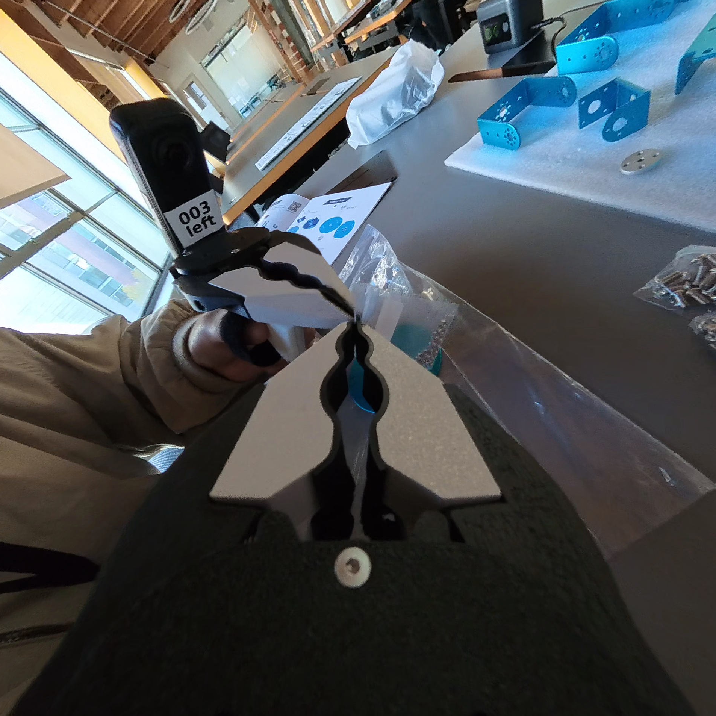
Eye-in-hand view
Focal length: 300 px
> What distance separates the point at (244, 612) from the camera in m? A rough figure will do.
Along the camera's viewing axis, the point at (244, 612) is 0.04 m out.
> Where along the depth axis is the printed assembly leaflet at (329, 220), counting from the camera in m? A rough figure will do.
Seen from the camera, the printed assembly leaflet at (329, 220) lies at a depth of 0.47 m.
> Who is nearer to the camera, the point at (680, 115) or the point at (233, 150)?
Weighing the point at (680, 115) against the point at (233, 150) for camera distance, the nearer is the point at (680, 115).
